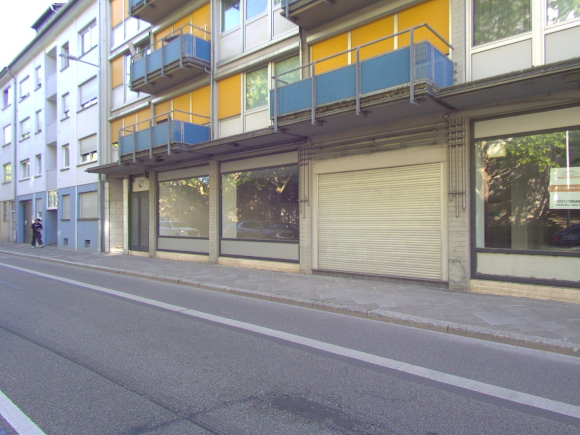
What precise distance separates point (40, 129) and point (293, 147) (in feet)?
73.2

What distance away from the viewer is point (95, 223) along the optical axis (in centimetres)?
1945

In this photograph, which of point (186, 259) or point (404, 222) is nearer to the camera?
point (404, 222)

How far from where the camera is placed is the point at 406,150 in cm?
872

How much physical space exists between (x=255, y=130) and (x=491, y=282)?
7609 millimetres

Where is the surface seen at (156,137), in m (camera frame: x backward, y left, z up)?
(-12.90, 4.34, 2.52)

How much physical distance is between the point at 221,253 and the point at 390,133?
6852 millimetres

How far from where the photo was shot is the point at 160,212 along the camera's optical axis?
16.0m

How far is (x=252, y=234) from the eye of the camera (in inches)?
775

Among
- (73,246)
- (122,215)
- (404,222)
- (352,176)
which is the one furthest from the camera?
(73,246)

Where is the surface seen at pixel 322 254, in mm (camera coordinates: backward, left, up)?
(-10274, -862, -924)

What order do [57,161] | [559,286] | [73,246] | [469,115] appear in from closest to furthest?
1. [559,286]
2. [469,115]
3. [73,246]
4. [57,161]

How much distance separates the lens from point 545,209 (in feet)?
44.5

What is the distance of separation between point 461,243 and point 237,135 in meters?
7.63

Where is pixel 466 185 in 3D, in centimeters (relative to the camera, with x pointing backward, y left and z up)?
(-778, -348, 61)

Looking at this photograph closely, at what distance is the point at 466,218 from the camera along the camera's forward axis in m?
7.78

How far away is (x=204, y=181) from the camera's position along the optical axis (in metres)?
15.2

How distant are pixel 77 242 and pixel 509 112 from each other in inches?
818

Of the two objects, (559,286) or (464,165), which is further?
(464,165)

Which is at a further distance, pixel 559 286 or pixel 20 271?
pixel 20 271

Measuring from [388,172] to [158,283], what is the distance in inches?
256

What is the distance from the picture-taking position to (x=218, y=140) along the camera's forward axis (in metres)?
11.5

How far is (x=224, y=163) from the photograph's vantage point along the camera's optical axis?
42.4 feet
